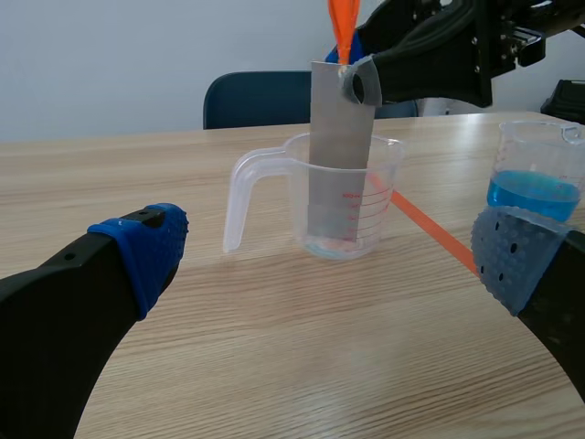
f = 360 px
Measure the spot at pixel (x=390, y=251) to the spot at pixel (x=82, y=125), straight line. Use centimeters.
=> Approx. 73.5 centimeters
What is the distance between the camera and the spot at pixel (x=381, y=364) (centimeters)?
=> Approx. 21.2 centimeters
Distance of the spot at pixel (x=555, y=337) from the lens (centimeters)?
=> Approx. 8.3 centimeters
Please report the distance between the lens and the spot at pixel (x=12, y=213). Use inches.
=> Approx. 14.1 inches
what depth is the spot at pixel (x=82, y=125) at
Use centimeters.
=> Approx. 75.9 centimeters
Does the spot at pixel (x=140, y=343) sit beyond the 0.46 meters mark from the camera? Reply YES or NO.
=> NO
